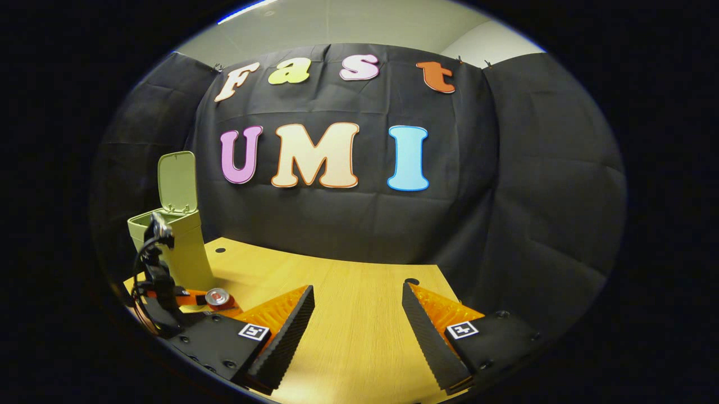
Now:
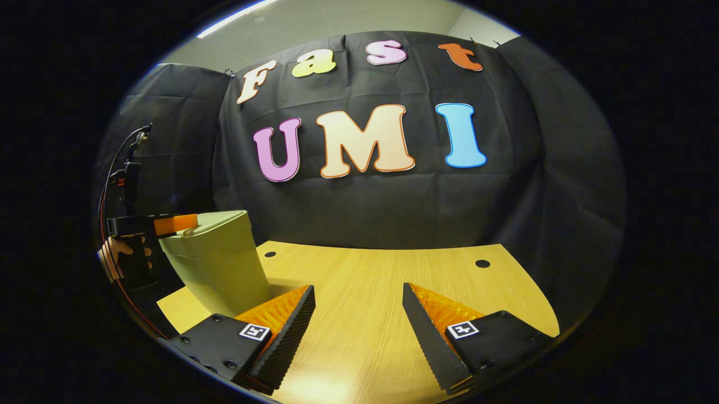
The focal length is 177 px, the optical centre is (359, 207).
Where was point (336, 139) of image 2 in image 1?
[290, 151]
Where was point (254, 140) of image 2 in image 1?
[221, 140]
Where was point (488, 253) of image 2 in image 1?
[422, 273]
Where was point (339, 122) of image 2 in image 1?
[295, 135]
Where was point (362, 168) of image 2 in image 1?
[308, 181]
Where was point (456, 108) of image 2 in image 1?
[410, 131]
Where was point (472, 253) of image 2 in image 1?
[405, 271]
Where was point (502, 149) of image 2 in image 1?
[448, 175]
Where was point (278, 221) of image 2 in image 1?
[230, 220]
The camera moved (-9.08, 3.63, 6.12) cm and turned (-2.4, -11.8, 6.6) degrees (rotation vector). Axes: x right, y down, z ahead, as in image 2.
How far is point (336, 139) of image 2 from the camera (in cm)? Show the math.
In image 1: (290, 151)
Lens distortion: too large to triangulate
Estimated depth ≈ 67.4 cm
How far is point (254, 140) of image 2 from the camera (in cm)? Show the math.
In image 1: (221, 140)
Lens distortion: too large to triangulate
Estimated depth ≈ 76.5 cm
